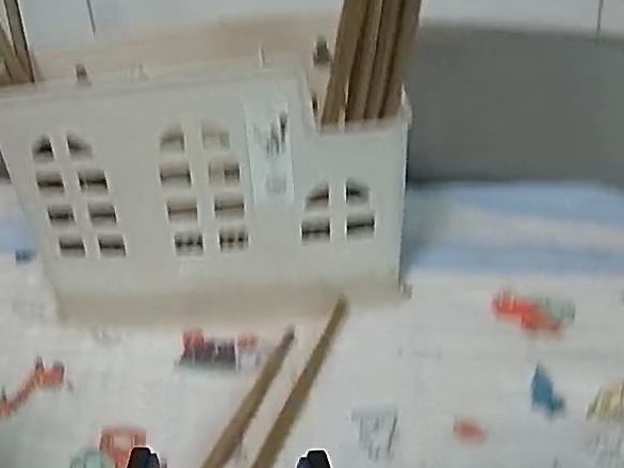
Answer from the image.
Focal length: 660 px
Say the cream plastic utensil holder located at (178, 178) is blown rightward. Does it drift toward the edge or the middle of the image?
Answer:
The middle.
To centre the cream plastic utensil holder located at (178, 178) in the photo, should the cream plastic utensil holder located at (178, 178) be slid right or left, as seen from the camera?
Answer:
Right.
